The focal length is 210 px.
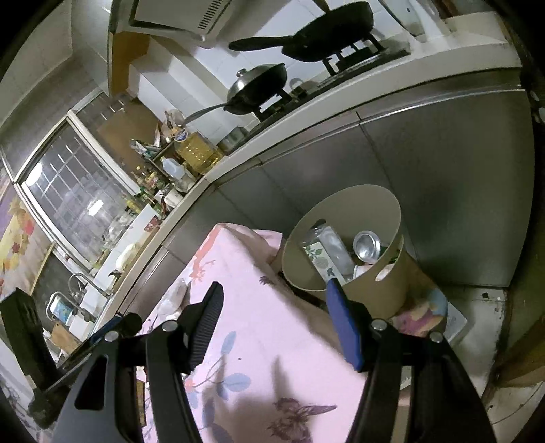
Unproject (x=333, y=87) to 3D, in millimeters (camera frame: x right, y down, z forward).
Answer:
(129, -315, 356)

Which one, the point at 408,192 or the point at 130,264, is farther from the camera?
the point at 130,264

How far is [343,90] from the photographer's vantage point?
0.293 m

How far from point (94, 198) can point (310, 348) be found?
5.702 ft

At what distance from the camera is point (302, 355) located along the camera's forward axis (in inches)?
7.20

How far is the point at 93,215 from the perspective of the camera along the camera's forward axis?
1.134 metres

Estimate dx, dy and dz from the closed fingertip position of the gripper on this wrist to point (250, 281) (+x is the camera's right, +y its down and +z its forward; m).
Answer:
(-0.036, 0.036, 0.184)

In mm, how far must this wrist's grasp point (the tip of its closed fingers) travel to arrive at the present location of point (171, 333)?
74

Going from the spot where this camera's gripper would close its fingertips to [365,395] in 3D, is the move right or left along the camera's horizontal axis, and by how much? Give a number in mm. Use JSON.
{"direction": "right", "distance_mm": 27}

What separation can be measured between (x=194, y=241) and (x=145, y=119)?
1.141 meters

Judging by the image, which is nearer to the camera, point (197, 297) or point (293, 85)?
point (197, 297)

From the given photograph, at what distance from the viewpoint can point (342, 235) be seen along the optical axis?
410 millimetres

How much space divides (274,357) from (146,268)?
778mm

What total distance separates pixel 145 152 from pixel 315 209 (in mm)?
1172

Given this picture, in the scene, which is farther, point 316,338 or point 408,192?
point 408,192

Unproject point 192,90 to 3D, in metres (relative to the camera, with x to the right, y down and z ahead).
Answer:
(-0.509, -0.903, 1.025)

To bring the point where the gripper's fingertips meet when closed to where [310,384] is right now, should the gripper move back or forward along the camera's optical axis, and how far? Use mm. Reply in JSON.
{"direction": "forward", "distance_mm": 30}

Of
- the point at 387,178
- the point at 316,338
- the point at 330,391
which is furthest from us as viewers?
the point at 387,178

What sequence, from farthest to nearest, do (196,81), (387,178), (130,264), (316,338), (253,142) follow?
(196,81) > (130,264) > (253,142) > (387,178) > (316,338)

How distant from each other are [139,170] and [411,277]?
1578 millimetres

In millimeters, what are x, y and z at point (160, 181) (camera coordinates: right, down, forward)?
(-683, -312, 1105)

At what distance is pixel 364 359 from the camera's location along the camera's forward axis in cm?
6.1

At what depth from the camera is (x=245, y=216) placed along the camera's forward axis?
3.415 ft

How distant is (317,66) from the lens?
686 mm

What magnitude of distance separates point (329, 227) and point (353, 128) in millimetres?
209

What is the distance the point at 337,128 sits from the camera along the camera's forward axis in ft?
1.270

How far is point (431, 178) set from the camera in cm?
32.7
